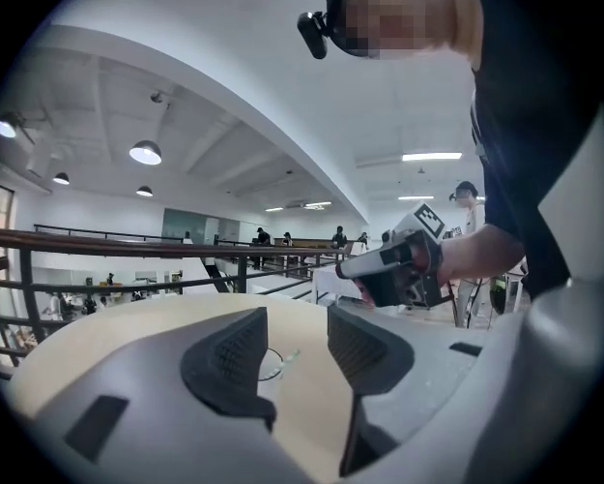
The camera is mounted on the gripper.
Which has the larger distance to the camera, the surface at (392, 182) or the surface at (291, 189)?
surface at (291, 189)
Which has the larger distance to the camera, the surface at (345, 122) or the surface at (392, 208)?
surface at (392, 208)
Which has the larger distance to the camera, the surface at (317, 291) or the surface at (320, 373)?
surface at (317, 291)
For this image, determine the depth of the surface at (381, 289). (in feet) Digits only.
0.7
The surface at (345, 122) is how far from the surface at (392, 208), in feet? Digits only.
14.7
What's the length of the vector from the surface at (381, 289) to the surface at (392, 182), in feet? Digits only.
18.7
